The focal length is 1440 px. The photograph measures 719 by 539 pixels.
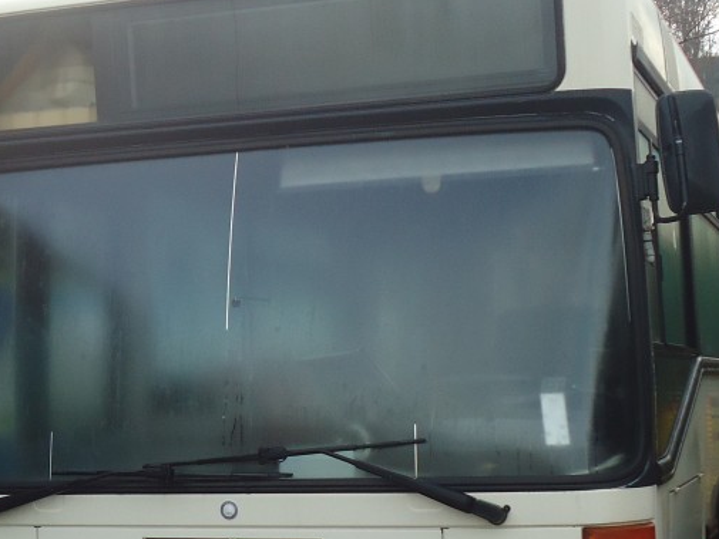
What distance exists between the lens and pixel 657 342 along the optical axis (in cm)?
458

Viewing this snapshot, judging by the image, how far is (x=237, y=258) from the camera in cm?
454

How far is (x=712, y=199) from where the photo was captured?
4412mm

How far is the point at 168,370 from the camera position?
4.51 meters

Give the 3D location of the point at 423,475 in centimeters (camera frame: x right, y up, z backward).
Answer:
(19, -61, -425)

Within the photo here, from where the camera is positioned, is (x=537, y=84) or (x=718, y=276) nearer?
(x=537, y=84)

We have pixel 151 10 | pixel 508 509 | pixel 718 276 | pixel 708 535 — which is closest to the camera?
pixel 508 509

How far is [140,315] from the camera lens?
180 inches

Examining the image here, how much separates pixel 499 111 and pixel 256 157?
0.79 metres

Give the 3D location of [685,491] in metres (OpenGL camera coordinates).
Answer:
(1.20, -0.82, -5.28)

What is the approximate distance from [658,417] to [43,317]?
2.00 meters

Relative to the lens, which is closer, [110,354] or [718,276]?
[110,354]

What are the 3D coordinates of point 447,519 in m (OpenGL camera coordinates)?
(0.26, -0.74, -4.21)

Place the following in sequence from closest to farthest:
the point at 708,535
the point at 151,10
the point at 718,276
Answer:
1. the point at 151,10
2. the point at 708,535
3. the point at 718,276

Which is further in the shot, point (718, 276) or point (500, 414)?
point (718, 276)

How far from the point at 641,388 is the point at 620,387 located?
0.07 meters

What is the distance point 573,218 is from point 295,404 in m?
1.01

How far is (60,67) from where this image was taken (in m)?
4.93

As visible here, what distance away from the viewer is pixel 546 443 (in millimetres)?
4204

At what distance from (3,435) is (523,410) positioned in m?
1.73

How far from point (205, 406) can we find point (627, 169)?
4.85 feet

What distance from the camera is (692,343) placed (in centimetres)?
595

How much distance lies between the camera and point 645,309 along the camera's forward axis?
431cm
